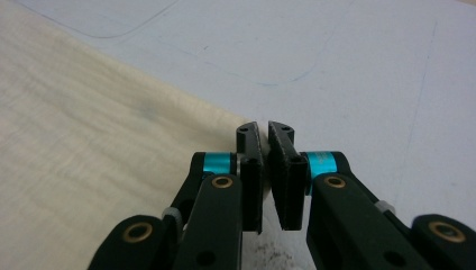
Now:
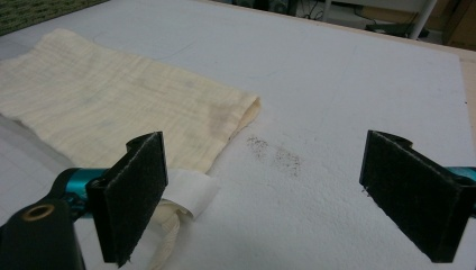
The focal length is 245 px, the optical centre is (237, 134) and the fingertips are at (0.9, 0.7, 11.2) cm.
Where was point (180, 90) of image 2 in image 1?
[131, 127]
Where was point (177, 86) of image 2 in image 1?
[127, 116]
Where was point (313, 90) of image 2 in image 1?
[373, 120]
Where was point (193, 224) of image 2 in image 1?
out of view
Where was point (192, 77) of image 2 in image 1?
[153, 93]
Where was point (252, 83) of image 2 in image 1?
[265, 97]
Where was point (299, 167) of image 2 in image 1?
out of view
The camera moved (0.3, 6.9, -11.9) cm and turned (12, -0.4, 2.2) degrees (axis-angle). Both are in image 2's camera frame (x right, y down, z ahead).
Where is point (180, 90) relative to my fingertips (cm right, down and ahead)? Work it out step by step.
In image 1: (131, 127)
Lens distortion: small
Corrected for the turn = (131, 127) rotated by (-12, 0.4, -2.2) degrees = (132, 183)
Parallax in y = 183 - 90 = 93 px
Pixels from centre = 183 - 134 = 49 px
Depth = (focal length · move down - pixels from centre · move ahead) / parallax = (245 · 6.9 - 49 · (-11.9)) / 93 = (1690.5 - (-583.1)) / 93 = 2273.6 / 93 = 24.4 cm
Right of the camera = (x - centre x) · depth / focal length = (180 - 237) · 24.4 / 245 = -5.7 cm
Down from the camera = (y - centre y) · depth / focal length = (90 - 134) · 24.4 / 245 = -4.4 cm
Offset = (right, down, depth) - fingertips = (-5.7, -4.4, 24.4) - (0.9, 0.7, 11.2) = (-6.6, -5.1, 13.2) cm
Is that point where the fingertips would close? no
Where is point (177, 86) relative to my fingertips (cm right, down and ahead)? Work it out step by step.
In image 1: (127, 116)
Lens distortion: small
Corrected for the turn = (127, 116) rotated by (-12, 0.4, -2.2) degrees = (129, 172)
Parallax in y = 172 - 86 = 86 px
Pixels from centre = 172 - 134 = 38 px
Depth = (focal length · move down - pixels from centre · move ahead) / parallax = (245 · 6.9 - 38 · (-11.9)) / 86 = (1690.5 - (-452.2)) / 86 = 2142.7 / 86 = 24.9 cm
Right of the camera = (x - centre x) · depth / focal length = (177 - 237) · 24.9 / 245 = -6.1 cm
Down from the camera = (y - centre y) · depth / focal length = (86 - 134) · 24.9 / 245 = -4.9 cm
Offset = (right, down, depth) - fingertips = (-6.1, -4.9, 24.9) - (0.9, 0.7, 11.2) = (-7.0, -5.6, 13.7) cm
Is that point where the fingertips would close? no
